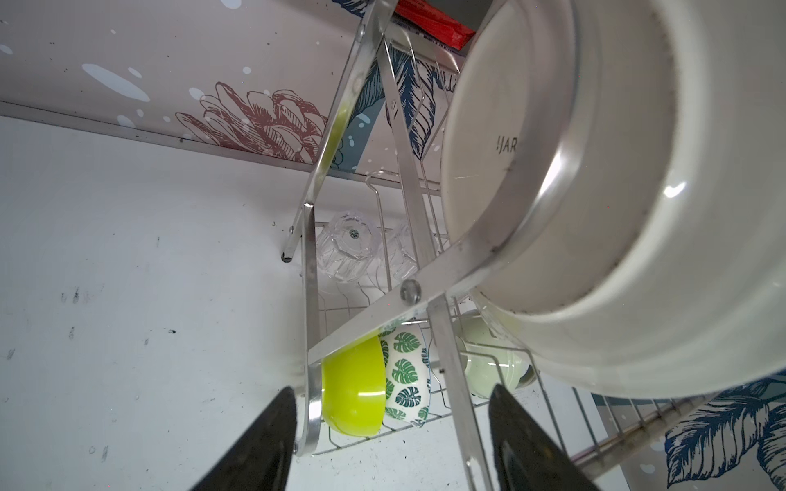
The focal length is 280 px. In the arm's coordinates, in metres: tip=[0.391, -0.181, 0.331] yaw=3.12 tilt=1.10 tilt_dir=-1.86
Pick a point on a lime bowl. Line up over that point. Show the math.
Lime bowl: at (353, 391)
Where the gripper would land: (262, 422)
Error right in the picture: about 0.058 m
Error up in the picture: about 0.021 m
Picture right, in the arm's axes = (cos(yaw), sin(yaw)) = (cos(3.12), sin(3.12)) = (-1.000, 0.022)
Picture up, in the arm's axes = (-sin(yaw), cos(yaw)) = (-0.022, -1.000)
Move = error right * picture right + error up * picture up = 0.058 * (-1.000, 0.022) + 0.021 * (-0.022, -1.000) = (-0.058, -0.020) m
Target = tip + move = (0.391, -0.181) + (-0.058, -0.020) = (0.333, -0.201) m
Length of the move = sqrt((-0.058)^2 + (-0.020)^2) = 0.061 m
Lined up before moving (within 0.02 m)? 0.061 >= 0.02, so no
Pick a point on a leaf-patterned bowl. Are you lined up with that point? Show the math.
Leaf-patterned bowl: at (406, 373)
Where the gripper would land: (262, 422)
Error right in the picture: about 0.112 m
Error up in the picture: about 0.037 m
Picture right, in the arm's axes = (cos(yaw), sin(yaw)) = (cos(3.12), sin(3.12)) = (-1.000, 0.022)
Picture up, in the arm's axes = (-sin(yaw), cos(yaw)) = (-0.022, -1.000)
Move = error right * picture right + error up * picture up = 0.112 * (-1.000, 0.022) + 0.037 * (-0.022, -1.000) = (-0.113, -0.035) m
Target = tip + move = (0.391, -0.181) + (-0.113, -0.035) = (0.278, -0.216) m
Length of the move = sqrt((-0.113)^2 + (-0.035)^2) = 0.118 m
Lined up (within 0.02 m)? 0.118 >= 0.02, so no
